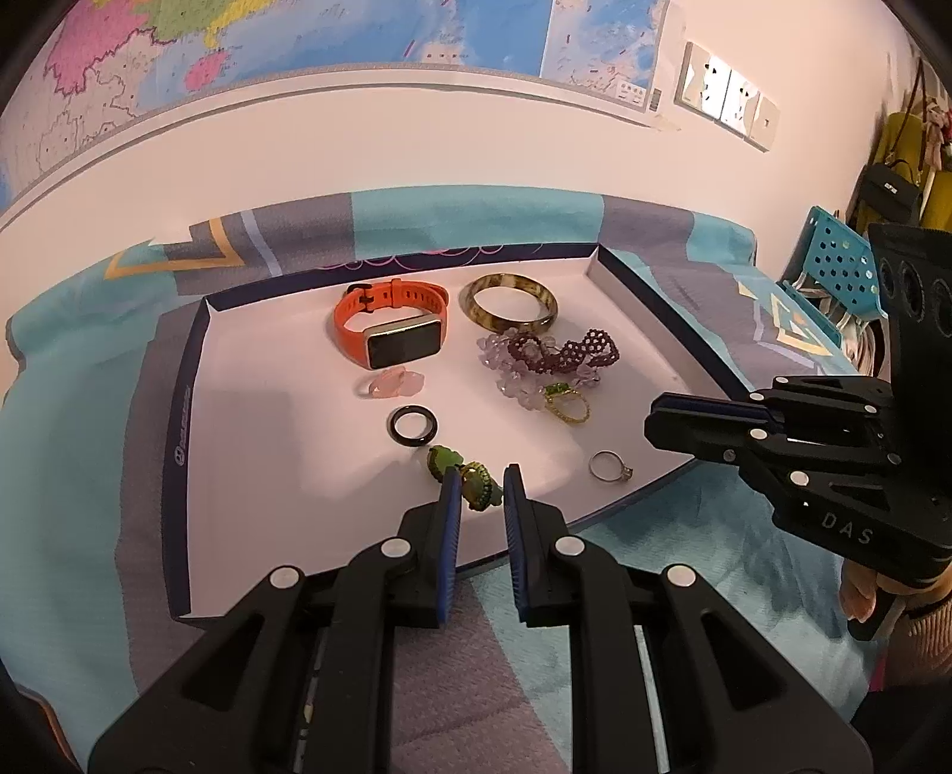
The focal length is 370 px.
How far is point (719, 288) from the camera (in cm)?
33.4
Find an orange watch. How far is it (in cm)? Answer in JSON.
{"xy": [417, 337], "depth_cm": 18.8}
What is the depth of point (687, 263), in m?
0.361
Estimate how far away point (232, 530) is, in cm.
12.0
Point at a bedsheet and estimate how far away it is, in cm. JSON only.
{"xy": [461, 681], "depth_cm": 10.1}
